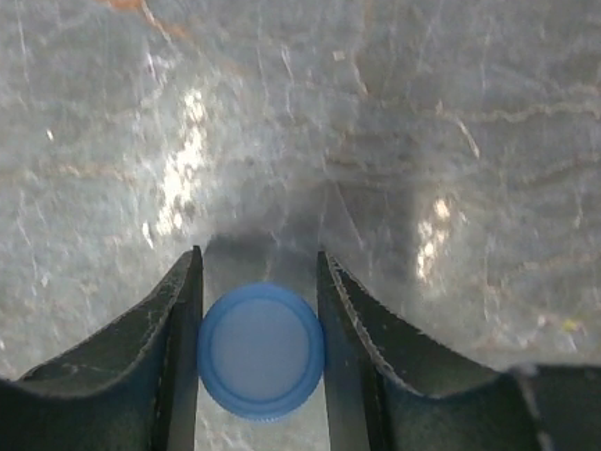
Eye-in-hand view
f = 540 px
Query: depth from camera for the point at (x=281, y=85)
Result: 14.5 centimetres
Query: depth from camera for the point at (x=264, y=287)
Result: 13.8 centimetres
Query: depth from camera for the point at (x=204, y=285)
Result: 15.9 centimetres
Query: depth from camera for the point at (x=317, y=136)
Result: 14.7 centimetres
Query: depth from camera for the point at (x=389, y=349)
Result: 8.6 centimetres
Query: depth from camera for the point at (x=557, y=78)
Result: 13.8 centimetres
